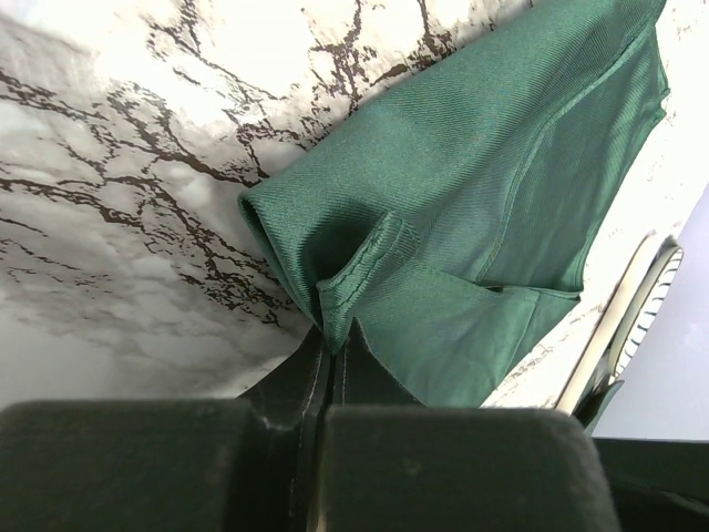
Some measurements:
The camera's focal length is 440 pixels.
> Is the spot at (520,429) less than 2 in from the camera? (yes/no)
Yes
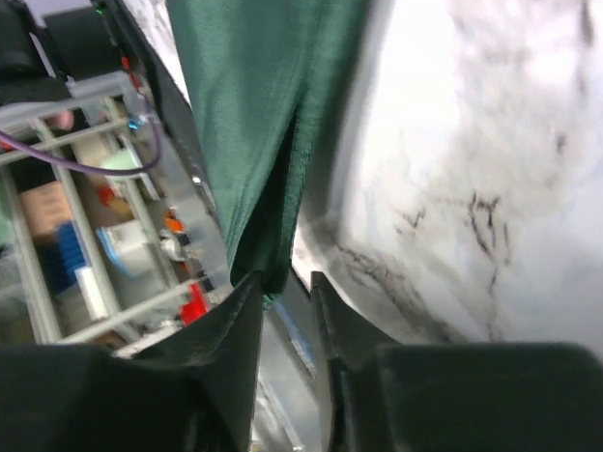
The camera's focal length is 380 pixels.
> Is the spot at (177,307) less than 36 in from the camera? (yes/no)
No
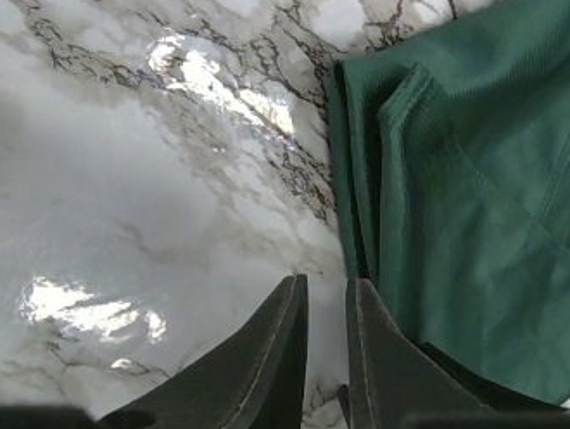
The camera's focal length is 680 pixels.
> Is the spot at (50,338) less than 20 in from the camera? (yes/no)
Yes
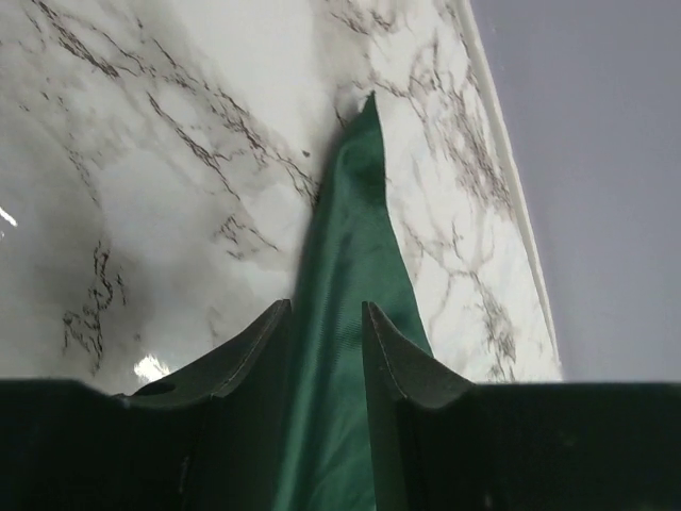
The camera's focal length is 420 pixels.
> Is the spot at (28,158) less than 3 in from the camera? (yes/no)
No
